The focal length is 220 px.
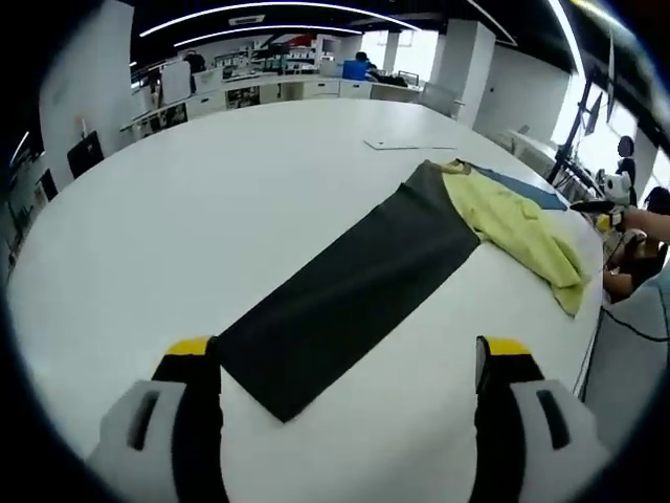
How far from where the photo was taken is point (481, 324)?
0.181 m

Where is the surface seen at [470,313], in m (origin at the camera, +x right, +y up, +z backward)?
(0.126, -0.068, -0.189)

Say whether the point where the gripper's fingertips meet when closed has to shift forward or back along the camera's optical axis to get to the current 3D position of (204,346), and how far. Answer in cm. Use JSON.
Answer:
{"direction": "back", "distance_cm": 4.9}

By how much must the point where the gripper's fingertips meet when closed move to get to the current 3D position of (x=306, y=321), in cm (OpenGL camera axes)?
(-3.0, -1.1, -4.9)

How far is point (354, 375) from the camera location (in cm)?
14.6

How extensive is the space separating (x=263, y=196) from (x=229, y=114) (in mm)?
626

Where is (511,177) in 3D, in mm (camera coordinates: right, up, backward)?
(472, 195, -475)

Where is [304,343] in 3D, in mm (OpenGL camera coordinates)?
(-32, -76, -160)

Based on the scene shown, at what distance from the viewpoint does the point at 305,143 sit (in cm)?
42.8

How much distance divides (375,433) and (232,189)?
340 mm

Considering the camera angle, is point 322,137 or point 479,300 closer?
point 479,300

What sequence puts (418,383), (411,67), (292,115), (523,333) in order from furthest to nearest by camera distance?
(411,67), (292,115), (523,333), (418,383)

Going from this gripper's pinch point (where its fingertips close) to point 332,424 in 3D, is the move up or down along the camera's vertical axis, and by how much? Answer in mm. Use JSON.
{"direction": "down", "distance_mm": 75}

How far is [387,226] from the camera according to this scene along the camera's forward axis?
263 mm

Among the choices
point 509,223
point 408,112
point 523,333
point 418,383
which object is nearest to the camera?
point 418,383

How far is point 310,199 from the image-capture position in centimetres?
28.7

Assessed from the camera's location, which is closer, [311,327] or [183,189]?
[311,327]

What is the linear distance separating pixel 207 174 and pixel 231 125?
12.83 inches

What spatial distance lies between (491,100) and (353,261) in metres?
5.440

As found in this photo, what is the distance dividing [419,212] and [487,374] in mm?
248

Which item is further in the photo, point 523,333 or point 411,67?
point 411,67

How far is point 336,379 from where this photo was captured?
5.62 inches

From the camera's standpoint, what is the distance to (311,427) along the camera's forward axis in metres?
0.115

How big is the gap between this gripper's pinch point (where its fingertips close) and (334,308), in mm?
60

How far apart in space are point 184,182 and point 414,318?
403mm

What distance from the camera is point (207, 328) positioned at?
0.505ft

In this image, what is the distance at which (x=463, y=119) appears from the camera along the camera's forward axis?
3401 mm
